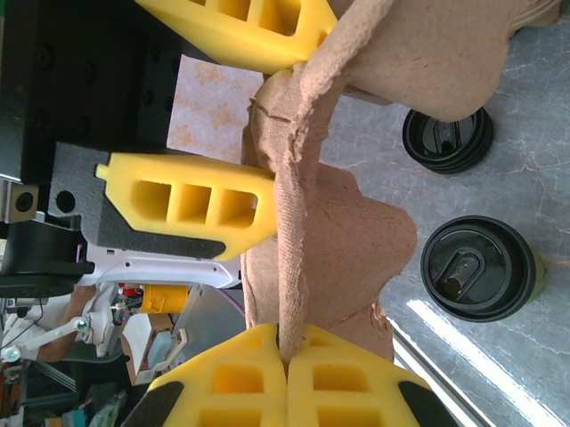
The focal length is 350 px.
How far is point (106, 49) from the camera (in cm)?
10.4
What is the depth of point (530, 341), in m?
0.341
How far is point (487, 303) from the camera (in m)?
0.266
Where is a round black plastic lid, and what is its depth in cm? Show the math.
Position in the image: (477, 262)
Edge pixels: (478, 217), (478, 320)
Span in pixels = 320 − 217 = 103 px
True span ≈ 8.4 cm
Depth = focal length × true span ÷ span in pixels = 350 × 8.4 ÷ 103 = 28.5 cm
